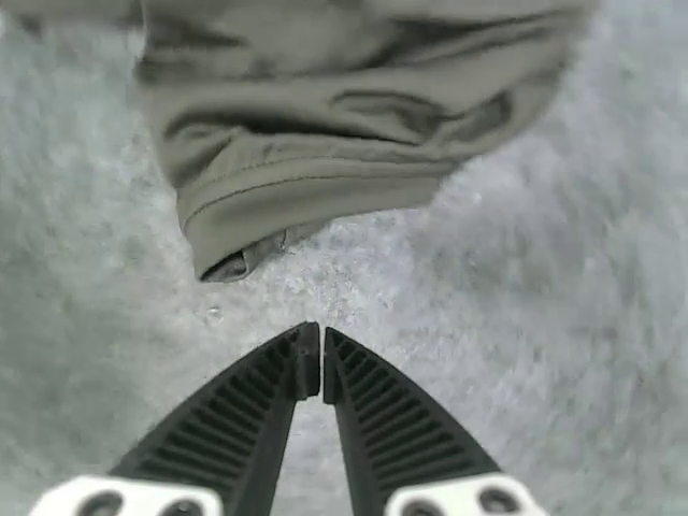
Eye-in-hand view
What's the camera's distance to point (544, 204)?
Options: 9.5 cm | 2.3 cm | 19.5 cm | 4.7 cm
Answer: 19.5 cm
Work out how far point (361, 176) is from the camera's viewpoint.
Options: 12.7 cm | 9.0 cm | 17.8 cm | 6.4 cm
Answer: 17.8 cm
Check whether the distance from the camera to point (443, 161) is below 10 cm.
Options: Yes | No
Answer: No
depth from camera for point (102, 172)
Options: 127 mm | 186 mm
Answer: 186 mm
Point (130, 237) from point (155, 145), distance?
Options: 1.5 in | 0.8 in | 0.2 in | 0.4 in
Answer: 1.5 in
